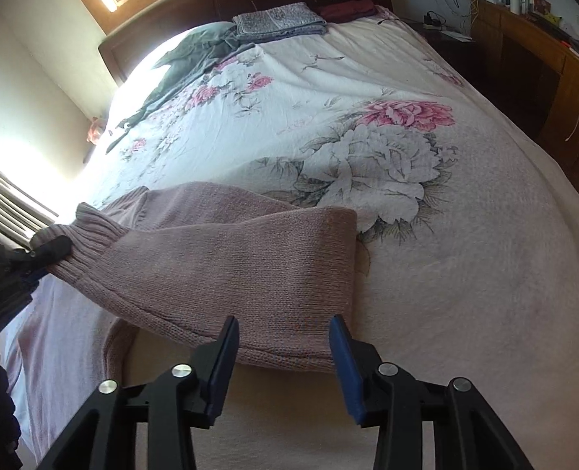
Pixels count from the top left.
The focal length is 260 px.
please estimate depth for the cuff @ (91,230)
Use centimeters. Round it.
~18 cm
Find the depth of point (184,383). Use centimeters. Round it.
~6 cm
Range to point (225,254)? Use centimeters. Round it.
~18 cm
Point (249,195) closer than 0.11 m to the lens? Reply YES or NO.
NO
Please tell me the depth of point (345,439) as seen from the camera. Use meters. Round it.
~0.13 m
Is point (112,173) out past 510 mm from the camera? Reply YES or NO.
YES
